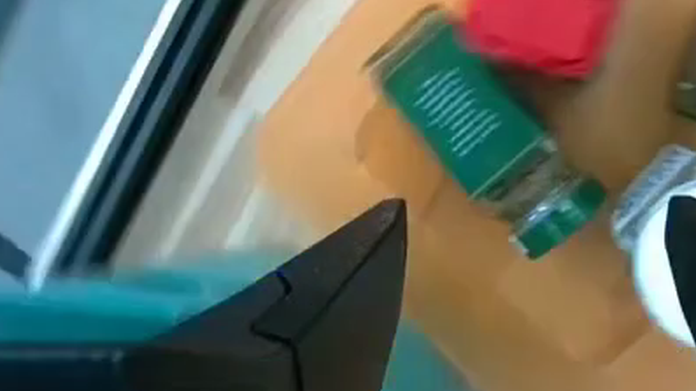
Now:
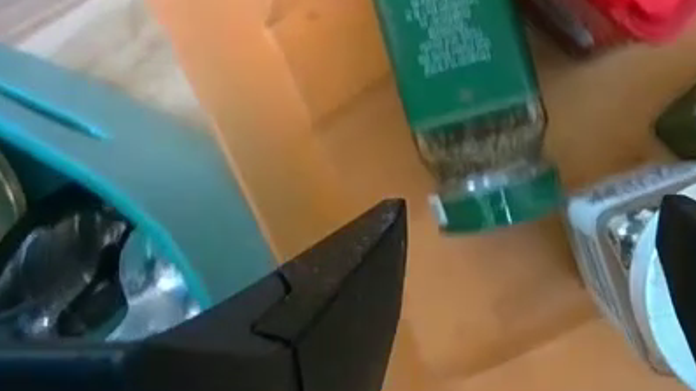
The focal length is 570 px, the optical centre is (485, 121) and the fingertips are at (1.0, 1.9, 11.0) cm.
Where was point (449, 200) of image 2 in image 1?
[523, 234]
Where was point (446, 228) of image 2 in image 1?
[530, 255]
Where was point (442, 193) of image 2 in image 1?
[516, 231]
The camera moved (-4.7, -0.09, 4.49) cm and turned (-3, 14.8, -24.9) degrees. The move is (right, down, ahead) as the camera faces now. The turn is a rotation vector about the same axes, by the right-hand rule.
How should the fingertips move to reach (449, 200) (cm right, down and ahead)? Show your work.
Same point in image 1: (523, 234)
Lens distortion: small
Corrected for the turn = (523, 234) rotated by (3, -14.8, 24.9) degrees = (333, 180)
Shift in x = 333 − 449 = -116 px
Pixels from centre = 333 − 485 = -152 px
Depth = (focal length × move right − pixels from centre × move ahead) ÷ shift = (570 × (-4.7) − (-152) × 4.49) ÷ (-116) = (-2679 − (-682.48)) ÷ (-116) = -1996.52 ÷ (-116) = 17.2 cm
Right of the camera = (x − centre x) × depth ÷ focal length = (449 − 485) × 17.2 ÷ 570 = -1.1 cm
Down from the camera = (y − centre y) × depth ÷ focal length = (200 − 121) × 17.2 ÷ 570 = 2.4 cm
Offset = (right, down, depth) − fingertips = (-1.1, 2.4, 17.2) − (1.0, 1.9, 11.0) = (-2.1, 0.5, 6.2) cm
Would the fingertips close on that exact spot? no
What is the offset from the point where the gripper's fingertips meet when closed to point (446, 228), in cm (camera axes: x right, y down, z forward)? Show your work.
Same point in image 1: (530, 255)
Lens distortion: small
Corrected for the turn = (530, 255) rotated by (3, -14.8, 24.9) degrees = (331, 202)
Shift in x = 331 − 446 = -115 px
Pixels from centre = 331 − 485 = -154 px
Depth = (focal length × move right − pixels from centre × move ahead) ÷ shift = (570 × (-4.7) − (-154) × 4.49) ÷ (-115) = (-2679 − (-691.46)) ÷ (-115) = -1987.54 ÷ (-115) = 17.3 cm
Right of the camera = (x − centre x) × depth ÷ focal length = (446 − 485) × 17.3 ÷ 570 = -1.2 cm
Down from the camera = (y − centre y) × depth ÷ focal length = (228 − 121) × 17.3 ÷ 570 = 3.2 cm
Offset = (right, down, depth) − fingertips = (-1.2, 3.2, 17.3) − (1.0, 1.9, 11.0) = (-2.2, 1.3, 6.3) cm
Would the fingertips close on that exact spot? no
